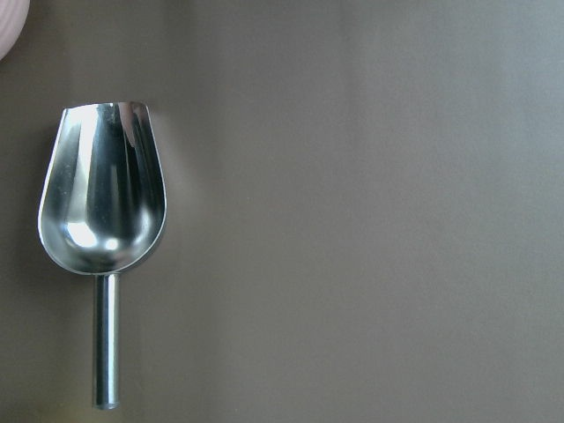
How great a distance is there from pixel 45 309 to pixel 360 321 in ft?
0.87

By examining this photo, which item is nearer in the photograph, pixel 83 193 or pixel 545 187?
pixel 83 193

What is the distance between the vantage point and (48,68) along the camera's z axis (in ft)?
1.15

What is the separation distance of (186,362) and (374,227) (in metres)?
0.20

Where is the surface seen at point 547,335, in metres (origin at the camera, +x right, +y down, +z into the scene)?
(0.225, 0.107, 0.345)

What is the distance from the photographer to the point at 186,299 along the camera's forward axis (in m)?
0.34

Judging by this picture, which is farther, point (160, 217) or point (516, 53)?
point (516, 53)

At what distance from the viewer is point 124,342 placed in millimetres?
343

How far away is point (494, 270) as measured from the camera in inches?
13.66

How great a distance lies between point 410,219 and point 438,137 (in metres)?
0.07

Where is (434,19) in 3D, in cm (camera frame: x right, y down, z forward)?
(13.2, -16.6, 35.4)

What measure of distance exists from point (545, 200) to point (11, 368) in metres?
0.47

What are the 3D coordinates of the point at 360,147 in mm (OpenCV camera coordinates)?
(67, -54, 350)

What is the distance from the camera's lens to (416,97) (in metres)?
0.35

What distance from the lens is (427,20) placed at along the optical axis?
13.93 inches

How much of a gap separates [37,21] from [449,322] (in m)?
0.44

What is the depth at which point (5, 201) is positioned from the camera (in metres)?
0.35

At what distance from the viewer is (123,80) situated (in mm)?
350

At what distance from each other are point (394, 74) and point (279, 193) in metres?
0.14

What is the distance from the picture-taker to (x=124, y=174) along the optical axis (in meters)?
0.33
